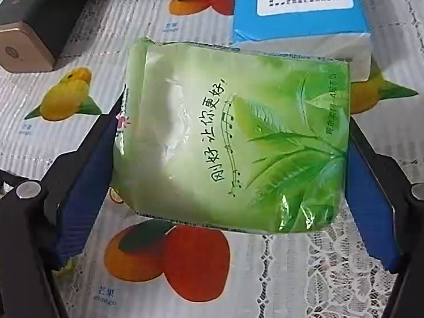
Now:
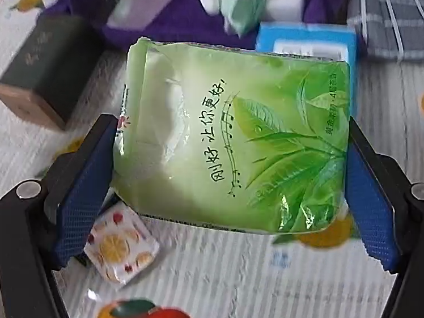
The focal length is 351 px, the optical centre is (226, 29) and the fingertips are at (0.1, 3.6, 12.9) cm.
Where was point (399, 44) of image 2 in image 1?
out of view
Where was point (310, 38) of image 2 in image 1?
out of view
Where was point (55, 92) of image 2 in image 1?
[44, 29]
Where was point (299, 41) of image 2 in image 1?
out of view
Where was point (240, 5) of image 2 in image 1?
out of view
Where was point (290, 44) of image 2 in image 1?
out of view
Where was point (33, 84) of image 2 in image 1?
[21, 16]
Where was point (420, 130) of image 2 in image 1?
out of view
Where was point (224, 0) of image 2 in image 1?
out of view
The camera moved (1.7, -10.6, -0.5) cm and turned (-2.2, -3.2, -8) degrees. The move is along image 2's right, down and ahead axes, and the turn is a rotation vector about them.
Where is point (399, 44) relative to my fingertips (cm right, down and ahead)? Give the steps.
Match in image 1: out of view, so can't triangulate
Estimated depth ≈ 31.6 cm
Right of the camera ≈ 17.1 cm
Down from the camera ≈ 1.5 cm
From the fingertips = (right, down, depth) - fingertips = (17.1, 1.5, 31.6) - (0.1, 3.6, 12.9) = (17.0, -2.1, 18.7) cm
Would the fingertips close on that exact spot? no
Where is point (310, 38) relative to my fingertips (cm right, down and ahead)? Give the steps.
Match in image 1: out of view, so can't triangulate
Estimated depth ≈ 29.8 cm
Right of the camera ≈ 7.3 cm
Down from the camera ≈ 0.7 cm
From the fingertips = (right, down, depth) - fingertips = (7.3, 0.7, 29.8) - (0.1, 3.6, 12.9) = (7.2, -2.9, 16.9) cm
Would the fingertips close on that exact spot? no
